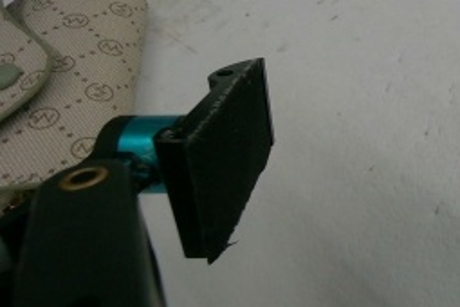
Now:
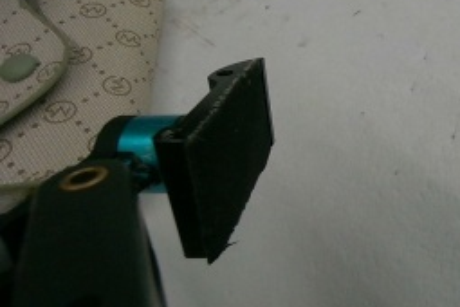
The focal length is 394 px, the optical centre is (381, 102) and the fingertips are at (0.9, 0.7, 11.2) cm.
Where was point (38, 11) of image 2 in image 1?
[22, 23]
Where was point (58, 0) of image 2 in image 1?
[41, 12]
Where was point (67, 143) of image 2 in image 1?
[50, 148]
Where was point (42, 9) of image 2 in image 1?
[25, 21]
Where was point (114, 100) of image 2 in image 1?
[97, 106]
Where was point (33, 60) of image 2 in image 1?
[16, 69]
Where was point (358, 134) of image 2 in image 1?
[334, 133]
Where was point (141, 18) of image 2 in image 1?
[123, 28]
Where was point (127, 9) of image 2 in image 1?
[109, 19]
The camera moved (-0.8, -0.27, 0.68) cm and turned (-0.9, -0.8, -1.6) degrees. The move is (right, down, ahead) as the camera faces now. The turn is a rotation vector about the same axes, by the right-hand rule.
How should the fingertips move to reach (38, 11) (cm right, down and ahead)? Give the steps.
Match in image 1: (22, 23)
Lens distortion: small
Without the rotation = (22, 23) rotated by (0.9, 0.8, 1.6) degrees = (33, 8)
Disparity in x = 33 - 38 = -5 px, too small to triangulate
Depth ~ 14.6 cm
Right of the camera ~ -12.9 cm
Down from the camera ~ -3.4 cm
From the fingertips = (right, down, depth) - fingertips = (-12.9, -3.4, 14.6) - (0.9, 0.7, 11.2) = (-13.8, -4.1, 3.4) cm
Would closing now pinch that exact spot? no
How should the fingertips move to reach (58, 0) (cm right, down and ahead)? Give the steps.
Match in image 1: (41, 12)
Lens distortion: small
Without the rotation = (41, 12) rotated by (0.9, 0.8, 1.6) degrees = (52, -3)
Disparity in x = 52 - 58 = -6 px, too small to triangulate
Depth ~ 15.0 cm
Right of the camera ~ -12.5 cm
Down from the camera ~ -3.9 cm
From the fingertips = (right, down, depth) - fingertips = (-12.5, -3.9, 15.0) - (0.9, 0.7, 11.2) = (-13.4, -4.6, 3.8) cm
Would closing now pinch that exact spot? no
